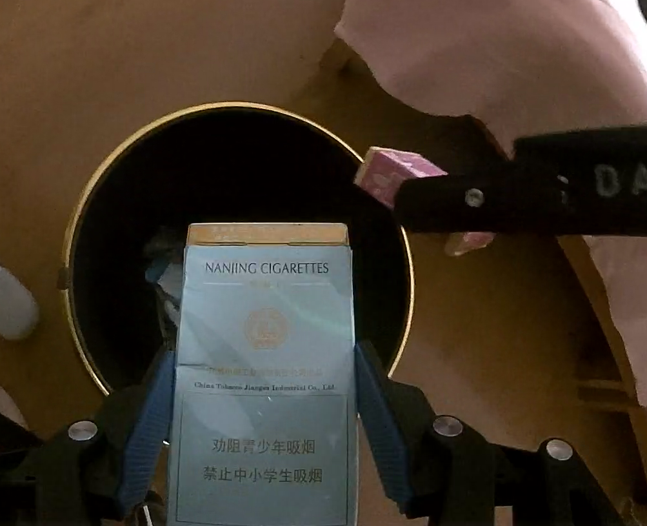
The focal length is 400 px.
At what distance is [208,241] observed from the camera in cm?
12.9

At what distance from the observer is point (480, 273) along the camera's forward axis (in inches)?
23.91

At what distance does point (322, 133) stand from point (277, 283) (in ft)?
0.748

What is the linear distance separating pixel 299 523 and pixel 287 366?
4.7 cm

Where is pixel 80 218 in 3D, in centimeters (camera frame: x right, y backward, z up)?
(-17.2, -24.5, 3.2)

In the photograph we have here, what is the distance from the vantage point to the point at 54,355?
40.8 cm

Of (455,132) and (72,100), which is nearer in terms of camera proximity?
(72,100)

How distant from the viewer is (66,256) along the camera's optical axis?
0.789ft

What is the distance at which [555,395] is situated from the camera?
2.175 feet

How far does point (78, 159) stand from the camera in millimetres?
441

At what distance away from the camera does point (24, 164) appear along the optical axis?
0.407 m

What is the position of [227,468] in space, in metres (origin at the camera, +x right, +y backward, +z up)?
(-0.025, -0.098, -0.058)

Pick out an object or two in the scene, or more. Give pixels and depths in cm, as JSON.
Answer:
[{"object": "pink box", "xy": [398, 168], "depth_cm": 16.1}, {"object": "brown wooden floor", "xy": [66, 62], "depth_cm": 43.7}, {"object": "pale blue cigarette pack", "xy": [266, 378], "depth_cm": 11.1}]

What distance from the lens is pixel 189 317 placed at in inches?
4.62

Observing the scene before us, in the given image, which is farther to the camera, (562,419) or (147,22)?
(562,419)

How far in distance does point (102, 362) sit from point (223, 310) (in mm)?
215

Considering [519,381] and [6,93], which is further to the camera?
[519,381]

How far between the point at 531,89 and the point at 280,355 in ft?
1.185
